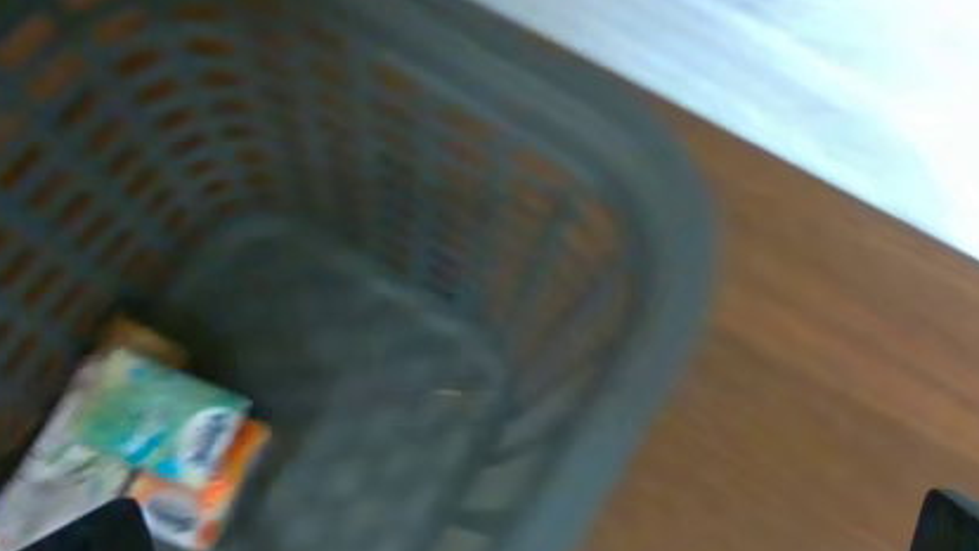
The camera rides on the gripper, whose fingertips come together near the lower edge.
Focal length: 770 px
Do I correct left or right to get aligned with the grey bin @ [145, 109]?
Left for the grey bin @ [145, 109].

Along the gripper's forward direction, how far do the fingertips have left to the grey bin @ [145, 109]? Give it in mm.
Roughly 300mm.

